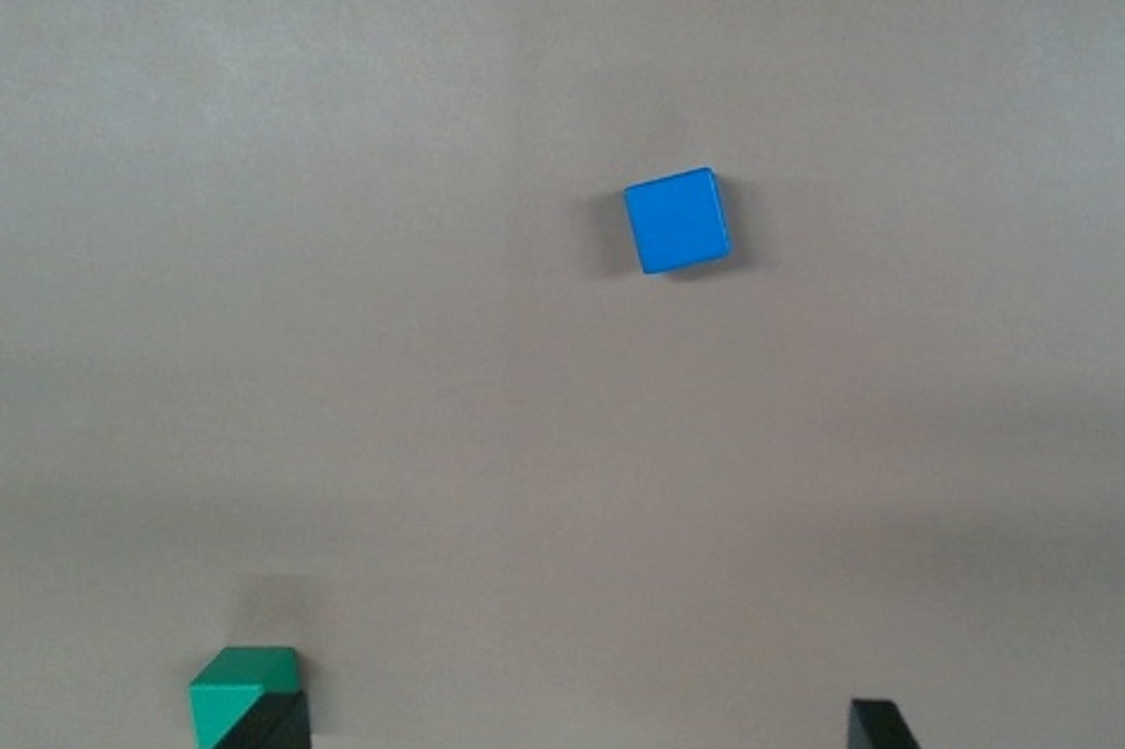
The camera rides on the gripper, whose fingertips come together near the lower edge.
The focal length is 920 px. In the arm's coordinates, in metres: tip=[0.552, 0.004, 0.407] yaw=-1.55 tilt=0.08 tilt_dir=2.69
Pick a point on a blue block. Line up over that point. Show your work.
Blue block: at (677, 213)
Spot straight below the gripper: (649, 359)
Gap right in the image: about 0.017 m
Gap up in the image: about 0.090 m
Image right, in the arm's axes = (cos(yaw), sin(yaw)) = (cos(-1.55), sin(-1.55)) = (0.021, -1.000)
Image up, in the arm's axes = (-sin(yaw), cos(yaw)) = (1.000, 0.021)
Move = gap right * image right + gap up * image up = 0.017 * (0.021, -1.000) + 0.090 * (1.000, 0.021) = (0.090, -0.015) m
New position = tip + move = (0.552, 0.004) + (0.090, -0.015) = (0.642, -0.011) m
Length of the move = sqrt(0.090^2 + (-0.015)^2) = 0.091 m
Lined up already (within 0.02 m)? 0.091 >= 0.02, so no
